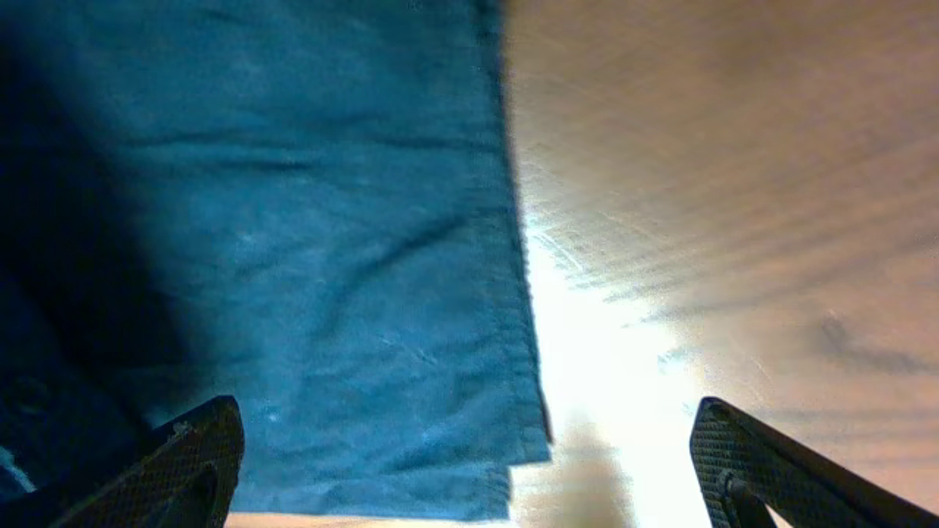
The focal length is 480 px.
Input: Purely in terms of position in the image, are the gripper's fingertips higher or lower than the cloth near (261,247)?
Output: lower
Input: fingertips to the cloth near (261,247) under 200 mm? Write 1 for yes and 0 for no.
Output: 1
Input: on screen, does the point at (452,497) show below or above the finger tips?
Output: below
